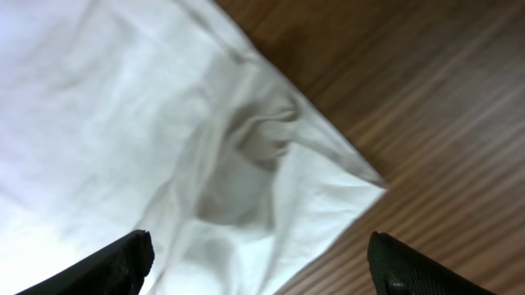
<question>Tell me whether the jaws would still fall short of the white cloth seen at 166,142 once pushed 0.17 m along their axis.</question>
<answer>Nope.</answer>
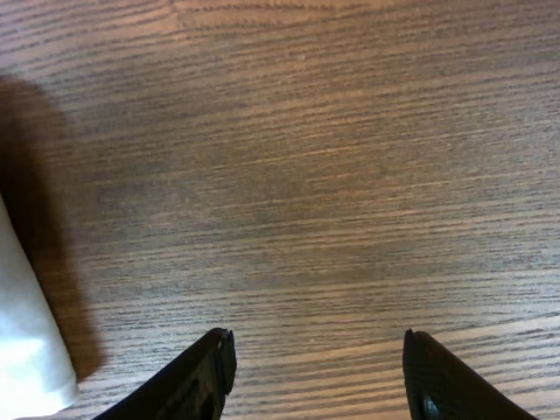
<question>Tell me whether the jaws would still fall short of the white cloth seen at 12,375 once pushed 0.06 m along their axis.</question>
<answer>Nope.</answer>
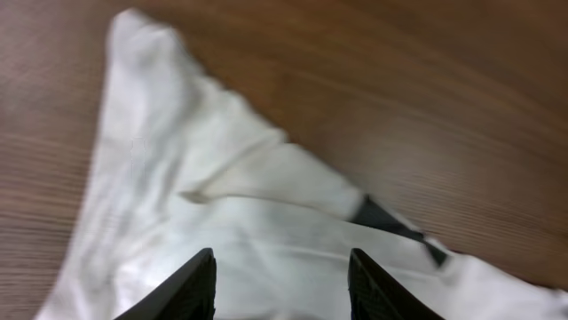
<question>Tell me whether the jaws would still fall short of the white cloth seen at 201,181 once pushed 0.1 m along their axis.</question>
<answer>Nope.</answer>
